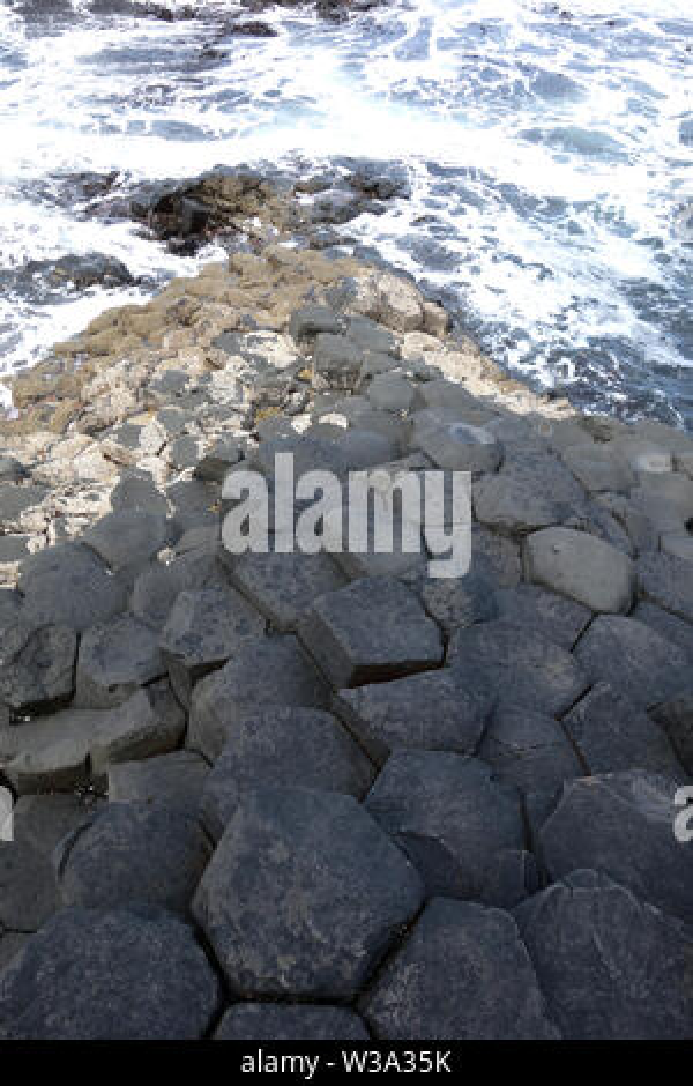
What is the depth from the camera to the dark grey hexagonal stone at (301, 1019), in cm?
205.5
